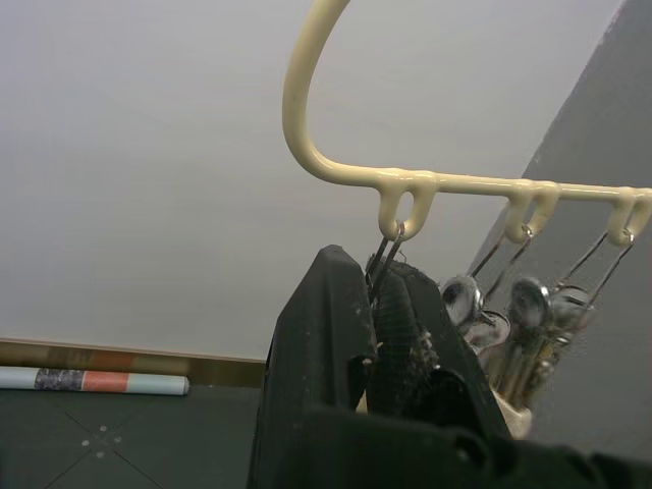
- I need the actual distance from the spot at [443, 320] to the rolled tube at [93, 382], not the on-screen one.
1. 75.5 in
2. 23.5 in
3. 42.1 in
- 3. 42.1 in
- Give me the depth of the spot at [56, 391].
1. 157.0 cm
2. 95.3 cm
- 2. 95.3 cm
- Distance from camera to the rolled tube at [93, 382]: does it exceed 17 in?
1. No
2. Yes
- 2. Yes
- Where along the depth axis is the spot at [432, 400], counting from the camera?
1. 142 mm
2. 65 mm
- 2. 65 mm
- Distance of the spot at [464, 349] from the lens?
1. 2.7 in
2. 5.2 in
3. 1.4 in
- 1. 2.7 in
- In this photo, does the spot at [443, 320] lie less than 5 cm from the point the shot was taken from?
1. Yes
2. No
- 2. No
